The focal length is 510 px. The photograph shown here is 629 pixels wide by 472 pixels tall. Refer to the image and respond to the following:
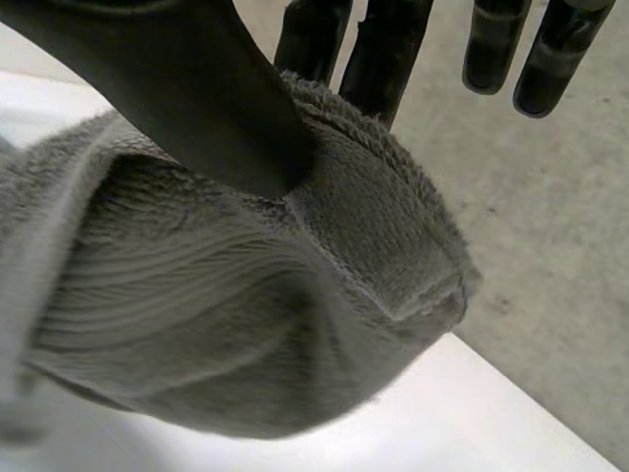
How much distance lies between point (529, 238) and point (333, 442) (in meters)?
0.354

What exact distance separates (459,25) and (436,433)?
50.6cm

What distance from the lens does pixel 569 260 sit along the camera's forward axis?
23.38 inches

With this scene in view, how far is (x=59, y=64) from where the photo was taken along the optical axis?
0.878m

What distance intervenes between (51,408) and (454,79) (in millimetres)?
584

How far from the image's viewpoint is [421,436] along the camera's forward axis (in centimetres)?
49.4

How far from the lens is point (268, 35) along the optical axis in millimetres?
882

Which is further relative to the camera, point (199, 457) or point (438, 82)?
point (438, 82)

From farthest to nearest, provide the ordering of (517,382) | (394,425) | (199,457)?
(517,382) > (394,425) > (199,457)

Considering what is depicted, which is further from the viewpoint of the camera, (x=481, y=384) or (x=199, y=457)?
(x=481, y=384)

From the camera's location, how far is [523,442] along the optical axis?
54.6cm

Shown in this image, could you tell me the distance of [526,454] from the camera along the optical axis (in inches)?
21.02

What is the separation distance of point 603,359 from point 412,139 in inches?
14.48

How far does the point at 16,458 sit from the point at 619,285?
58.3 cm

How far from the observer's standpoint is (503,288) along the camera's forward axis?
2.121 ft

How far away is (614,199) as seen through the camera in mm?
560

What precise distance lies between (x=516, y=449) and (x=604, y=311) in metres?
0.187

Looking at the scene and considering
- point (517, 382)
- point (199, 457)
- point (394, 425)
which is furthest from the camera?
point (517, 382)

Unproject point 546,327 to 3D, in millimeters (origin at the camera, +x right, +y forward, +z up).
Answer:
(283, 615, -111)

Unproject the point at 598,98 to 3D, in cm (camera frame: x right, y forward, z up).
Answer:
(32.3, 56.3, 15.7)

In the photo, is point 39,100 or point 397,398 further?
point 39,100

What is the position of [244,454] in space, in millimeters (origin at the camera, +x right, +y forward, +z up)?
(-52, 392, -165)

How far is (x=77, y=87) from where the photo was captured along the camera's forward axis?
35.27 inches
